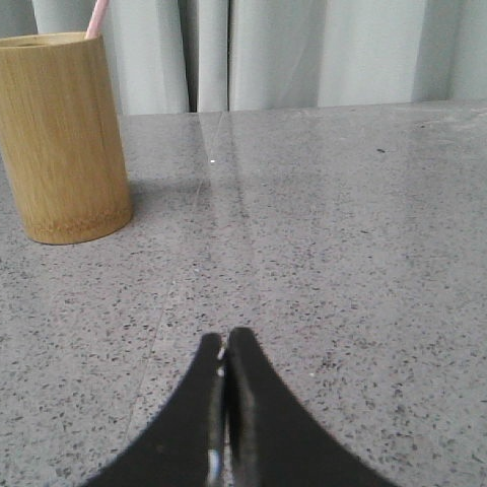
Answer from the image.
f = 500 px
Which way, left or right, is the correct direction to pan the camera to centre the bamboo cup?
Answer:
left
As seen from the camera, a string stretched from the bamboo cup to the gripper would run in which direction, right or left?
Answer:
right
